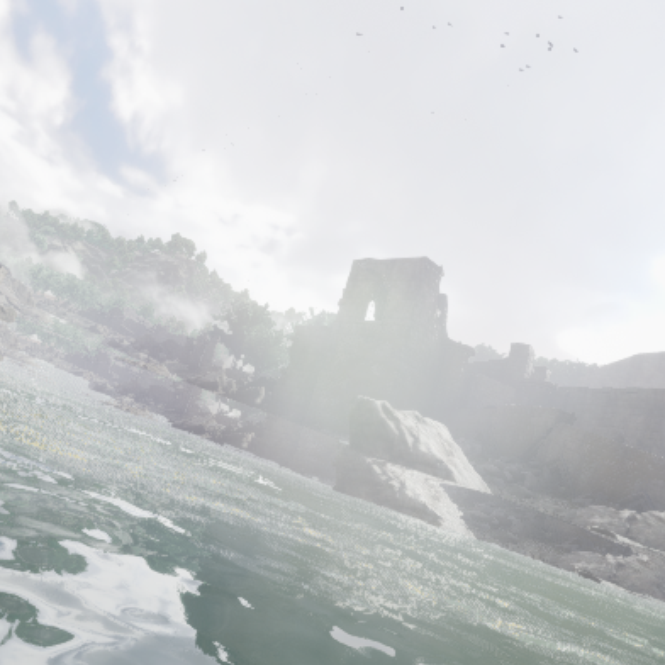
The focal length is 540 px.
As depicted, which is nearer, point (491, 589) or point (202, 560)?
point (202, 560)

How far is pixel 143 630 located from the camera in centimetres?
401

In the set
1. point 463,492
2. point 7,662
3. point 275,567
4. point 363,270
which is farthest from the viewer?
point 363,270

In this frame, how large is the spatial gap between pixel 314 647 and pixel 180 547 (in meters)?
2.10

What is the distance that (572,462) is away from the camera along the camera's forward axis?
22173mm

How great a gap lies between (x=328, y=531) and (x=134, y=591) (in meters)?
8.11

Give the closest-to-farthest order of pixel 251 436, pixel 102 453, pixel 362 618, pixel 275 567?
1. pixel 362 618
2. pixel 275 567
3. pixel 102 453
4. pixel 251 436

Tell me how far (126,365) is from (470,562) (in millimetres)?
27900

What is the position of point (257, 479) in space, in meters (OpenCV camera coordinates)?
(-1.81, 3.41, 12.90)

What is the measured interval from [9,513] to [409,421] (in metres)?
11.9

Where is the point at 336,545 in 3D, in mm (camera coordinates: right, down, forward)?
(47, 4279, 11323)

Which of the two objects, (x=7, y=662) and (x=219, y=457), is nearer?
(x=7, y=662)

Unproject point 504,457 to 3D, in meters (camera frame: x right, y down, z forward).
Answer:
(7.46, 5.38, 24.68)

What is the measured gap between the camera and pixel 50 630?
343cm

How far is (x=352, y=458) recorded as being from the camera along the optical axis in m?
14.5

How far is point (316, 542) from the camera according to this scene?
10997mm

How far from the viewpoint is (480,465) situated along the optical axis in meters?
24.5

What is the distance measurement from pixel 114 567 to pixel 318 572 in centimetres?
419

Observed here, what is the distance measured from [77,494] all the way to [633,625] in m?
9.47

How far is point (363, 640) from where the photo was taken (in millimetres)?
6164

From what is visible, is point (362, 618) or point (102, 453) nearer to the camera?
point (362, 618)

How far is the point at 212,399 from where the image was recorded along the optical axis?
38.2m

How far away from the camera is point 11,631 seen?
321 cm
